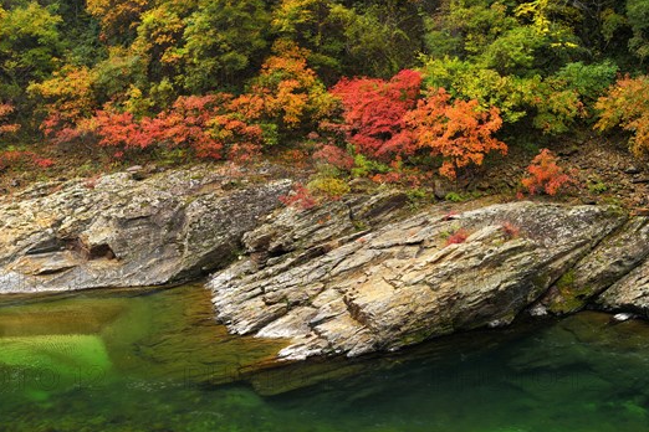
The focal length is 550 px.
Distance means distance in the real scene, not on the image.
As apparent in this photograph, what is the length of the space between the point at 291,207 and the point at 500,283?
7968mm

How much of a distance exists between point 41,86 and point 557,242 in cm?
2486

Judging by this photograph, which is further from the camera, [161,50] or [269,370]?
[161,50]

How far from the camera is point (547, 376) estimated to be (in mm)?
11754

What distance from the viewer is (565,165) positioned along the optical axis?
17.9 metres

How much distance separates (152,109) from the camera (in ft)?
83.2

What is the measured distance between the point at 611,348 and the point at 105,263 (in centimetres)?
1604

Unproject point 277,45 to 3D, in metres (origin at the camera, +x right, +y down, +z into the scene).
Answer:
(-2.06, -7.54, 24.05)

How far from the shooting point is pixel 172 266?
63.0ft

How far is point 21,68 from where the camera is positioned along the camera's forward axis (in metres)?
28.8

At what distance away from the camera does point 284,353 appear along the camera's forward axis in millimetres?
12810

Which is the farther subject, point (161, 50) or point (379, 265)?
point (161, 50)

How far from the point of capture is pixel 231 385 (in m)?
11.7

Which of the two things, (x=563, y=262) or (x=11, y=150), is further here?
(x=11, y=150)

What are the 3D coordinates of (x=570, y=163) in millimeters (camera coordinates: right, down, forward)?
(7951, -1713, 18026)

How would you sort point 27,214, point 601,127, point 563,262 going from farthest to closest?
point 27,214 > point 601,127 > point 563,262

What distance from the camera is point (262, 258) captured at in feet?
59.4

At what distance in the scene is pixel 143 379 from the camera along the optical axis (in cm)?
1212

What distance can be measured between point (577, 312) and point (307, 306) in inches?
274

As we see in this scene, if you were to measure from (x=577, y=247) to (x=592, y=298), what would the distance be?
1.39 m

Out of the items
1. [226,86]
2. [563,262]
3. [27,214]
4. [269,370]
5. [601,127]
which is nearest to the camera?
[269,370]

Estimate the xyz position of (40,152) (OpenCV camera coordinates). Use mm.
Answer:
(-14055, -3167, 26613)

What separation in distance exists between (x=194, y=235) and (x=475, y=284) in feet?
33.4
